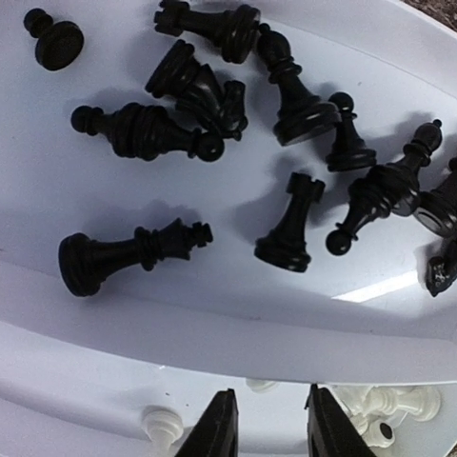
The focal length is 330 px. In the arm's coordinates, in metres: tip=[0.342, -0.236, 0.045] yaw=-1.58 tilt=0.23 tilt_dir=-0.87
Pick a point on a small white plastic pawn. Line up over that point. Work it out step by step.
Small white plastic pawn: at (162, 424)
Going straight down, the gripper lands at: (266, 378)
Offset right in the picture ≈ -0.044 m
Offset up in the picture ≈ -0.033 m
Picture right, in the arm's axes = (cos(yaw), sin(yaw)) = (cos(-1.58), sin(-1.58)) = (-0.009, -1.000)
Picture up, in the arm's axes = (-sin(yaw), cos(yaw)) = (1.000, -0.009)
Move = offset right × picture right + offset up × picture up = -0.044 × (-0.009, -1.000) + (-0.033) × (1.000, -0.009) = (-0.033, 0.044) m
Target = tip + move = (0.342, -0.236) + (-0.033, 0.044) = (0.309, -0.192) m
Length of the move = √((-0.033)² + 0.044²) = 0.055 m
Already lined up (within 0.02 m)? 0.055 ≥ 0.02, so no
